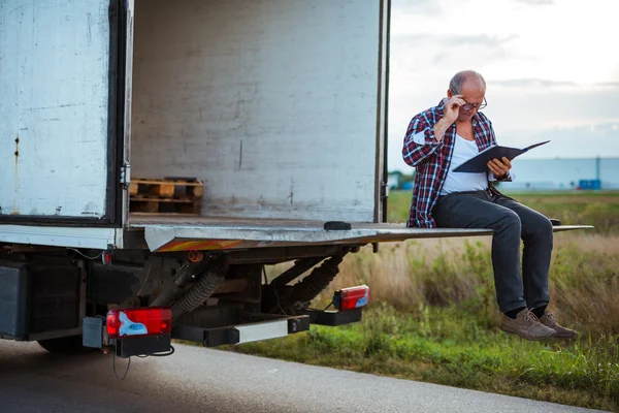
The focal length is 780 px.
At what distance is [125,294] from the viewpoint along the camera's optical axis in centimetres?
534

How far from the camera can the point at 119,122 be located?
15.0 feet

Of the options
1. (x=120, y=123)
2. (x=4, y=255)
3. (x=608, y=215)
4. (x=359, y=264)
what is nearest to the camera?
(x=120, y=123)

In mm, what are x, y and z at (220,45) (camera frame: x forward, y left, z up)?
(7250, 825, 1483)

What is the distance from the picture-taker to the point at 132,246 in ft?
15.0

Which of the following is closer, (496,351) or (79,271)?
(79,271)

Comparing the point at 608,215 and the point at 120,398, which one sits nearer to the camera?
the point at 120,398

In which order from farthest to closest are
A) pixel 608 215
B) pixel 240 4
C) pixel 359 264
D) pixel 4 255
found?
1. pixel 608 215
2. pixel 359 264
3. pixel 240 4
4. pixel 4 255

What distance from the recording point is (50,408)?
5801mm

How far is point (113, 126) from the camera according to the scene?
4574 millimetres

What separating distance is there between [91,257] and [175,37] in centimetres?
301

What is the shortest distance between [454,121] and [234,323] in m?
2.17

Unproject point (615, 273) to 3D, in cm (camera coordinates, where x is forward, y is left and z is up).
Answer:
(822, -320, -70)

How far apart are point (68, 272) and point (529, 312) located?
318cm

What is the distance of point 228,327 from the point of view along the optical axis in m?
5.06

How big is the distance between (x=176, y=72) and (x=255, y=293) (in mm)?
2706

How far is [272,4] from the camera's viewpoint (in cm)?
680

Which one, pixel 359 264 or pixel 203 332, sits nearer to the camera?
pixel 203 332

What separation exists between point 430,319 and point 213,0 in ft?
13.3

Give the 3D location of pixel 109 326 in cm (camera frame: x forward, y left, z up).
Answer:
(479, 122, -73)

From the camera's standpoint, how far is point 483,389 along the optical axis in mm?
6395

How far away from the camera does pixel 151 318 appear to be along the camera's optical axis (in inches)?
192

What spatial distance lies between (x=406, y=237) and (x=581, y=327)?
361 centimetres
